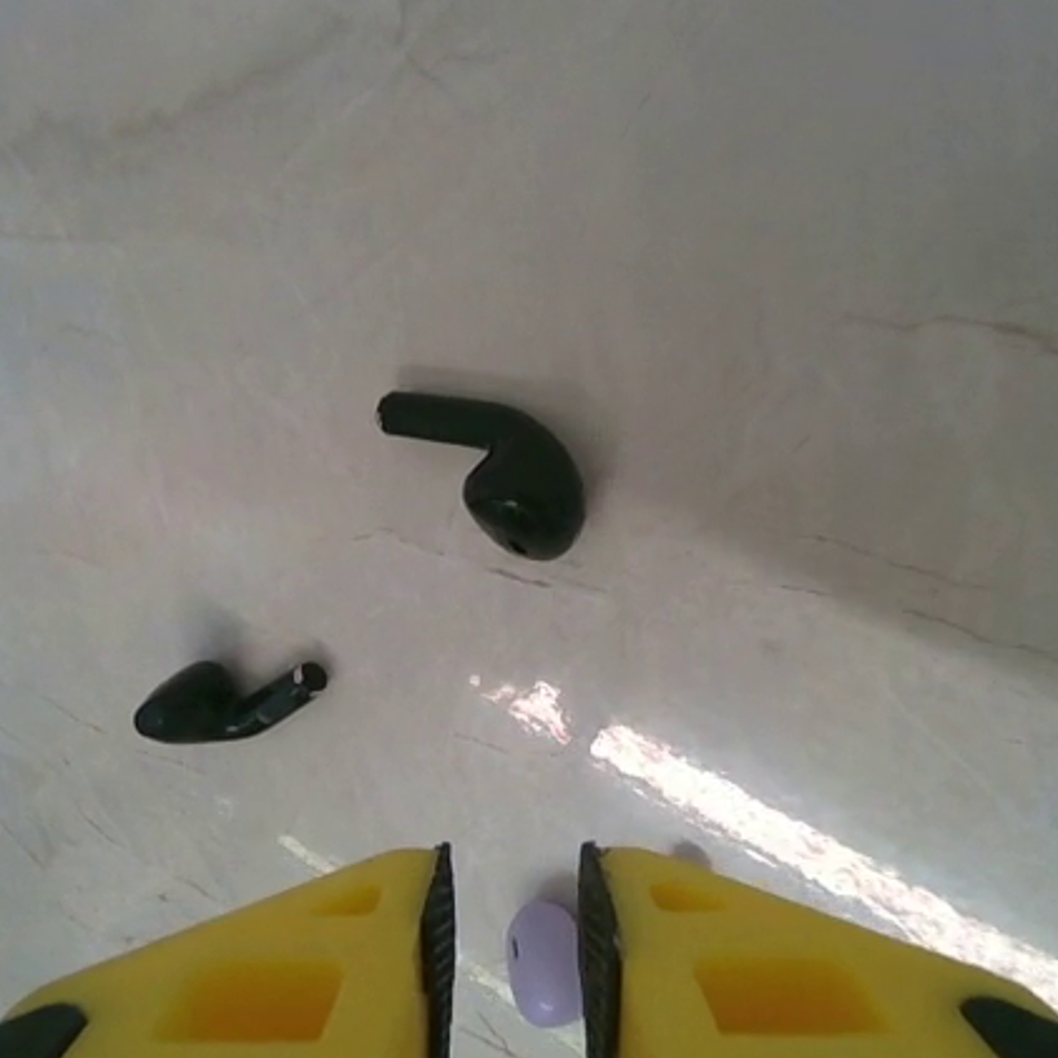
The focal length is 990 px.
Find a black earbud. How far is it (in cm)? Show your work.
Position in the image: (523, 491)
Edges: (463, 485), (528, 418)
Size in the image = sqrt((528 - 463)^2 + (485 - 418)^2) = 93 px
True size: about 1.2 cm
Distance from the camera = focal length * true size / size in the image = 990 * 1.2 / 93 = 12.8 cm
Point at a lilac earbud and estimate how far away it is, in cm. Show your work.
Position in the image: (541, 948)
Edges: (539, 900), (548, 1025)
Size in the image = sqrt((548 - 539)^2 + (1025 - 900)^2) = 125 px
True size: about 1.7 cm
Distance from the camera = focal length * true size / size in the image = 990 * 1.7 / 125 = 13.5 cm
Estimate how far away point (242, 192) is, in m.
0.143
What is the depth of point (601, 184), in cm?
11.7
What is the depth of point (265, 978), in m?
0.069
